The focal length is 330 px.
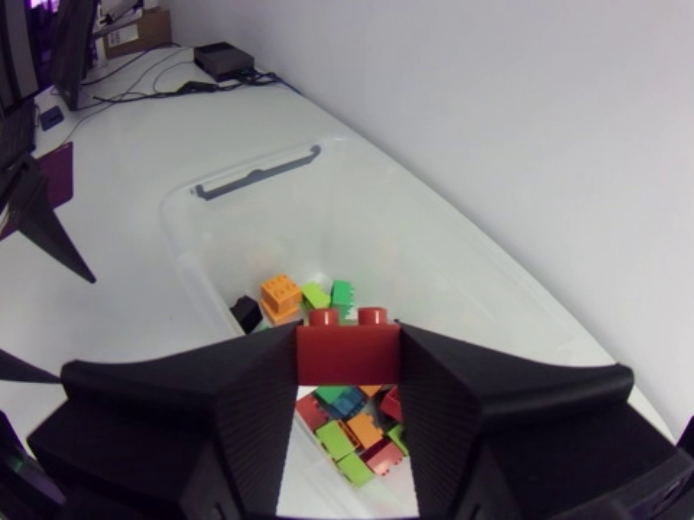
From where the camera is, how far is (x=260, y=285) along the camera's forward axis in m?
0.350

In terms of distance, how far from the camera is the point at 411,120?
53.8 cm

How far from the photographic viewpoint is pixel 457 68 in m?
0.417

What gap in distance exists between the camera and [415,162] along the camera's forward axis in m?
0.578

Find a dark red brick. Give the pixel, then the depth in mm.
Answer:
(344,347), 99 mm

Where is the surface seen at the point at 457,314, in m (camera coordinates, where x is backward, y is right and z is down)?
(-0.266, 0.093, 0.047)

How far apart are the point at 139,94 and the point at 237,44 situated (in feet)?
1.316

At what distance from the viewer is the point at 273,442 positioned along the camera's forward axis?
0.229 feet

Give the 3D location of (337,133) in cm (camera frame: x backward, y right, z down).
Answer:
(-63.4, -2.0, -25.6)

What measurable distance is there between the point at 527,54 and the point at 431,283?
33.5 cm

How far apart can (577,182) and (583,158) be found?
0.120 feet

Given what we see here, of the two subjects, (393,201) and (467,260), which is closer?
(467,260)

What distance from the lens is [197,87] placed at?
703mm

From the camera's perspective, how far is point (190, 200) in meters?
0.235

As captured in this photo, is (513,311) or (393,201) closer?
(513,311)

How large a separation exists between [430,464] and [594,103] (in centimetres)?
43.2

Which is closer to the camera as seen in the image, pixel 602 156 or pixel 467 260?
pixel 467 260

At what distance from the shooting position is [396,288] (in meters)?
0.315
